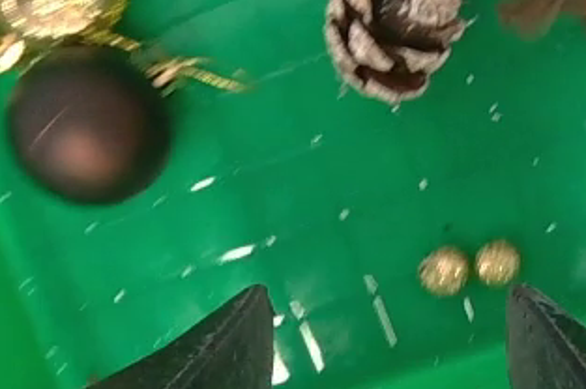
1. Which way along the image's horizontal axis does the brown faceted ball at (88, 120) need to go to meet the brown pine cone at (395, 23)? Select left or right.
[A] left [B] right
B
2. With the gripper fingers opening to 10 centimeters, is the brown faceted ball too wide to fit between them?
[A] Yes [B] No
B
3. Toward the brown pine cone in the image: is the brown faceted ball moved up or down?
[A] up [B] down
A
